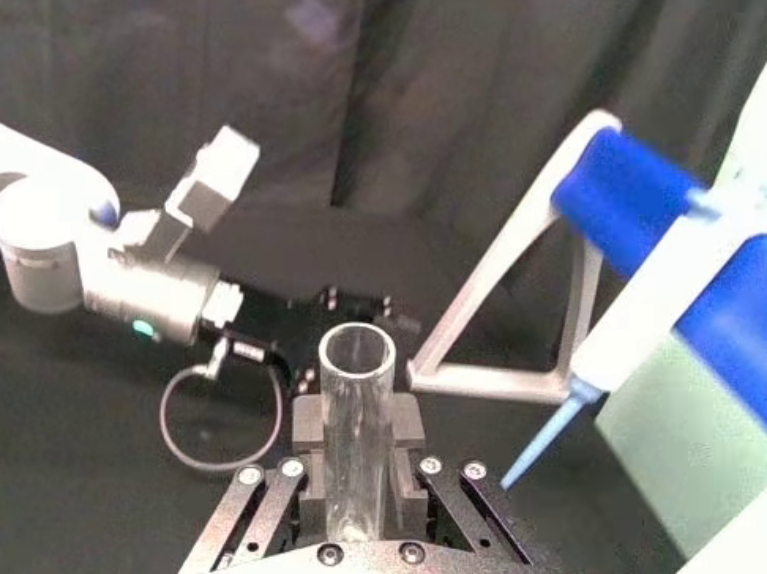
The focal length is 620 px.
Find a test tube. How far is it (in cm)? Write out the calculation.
Location: (357, 349)
Opposite edges: (324, 431), (390, 431)
Apparent span = 390 - 324 = 66 px
Physical span ≈ 1.7 cm
Distance from the camera = focal length · physical span / apparent span = 620 · 1.7 / 66 = 16.0 cm
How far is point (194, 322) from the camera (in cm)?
41.5
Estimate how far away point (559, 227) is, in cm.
89.3
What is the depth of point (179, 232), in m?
0.354
